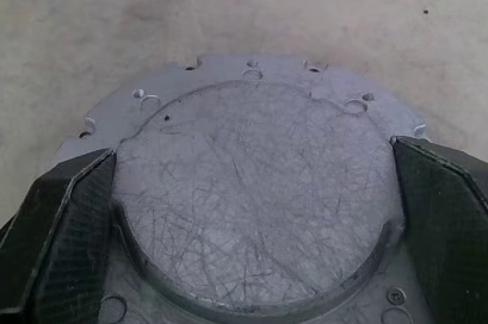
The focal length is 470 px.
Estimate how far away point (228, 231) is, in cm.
9.0
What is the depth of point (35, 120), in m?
0.137
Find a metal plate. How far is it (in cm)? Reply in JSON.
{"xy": [261, 285], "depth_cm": 8.3}
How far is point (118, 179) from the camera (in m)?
0.099
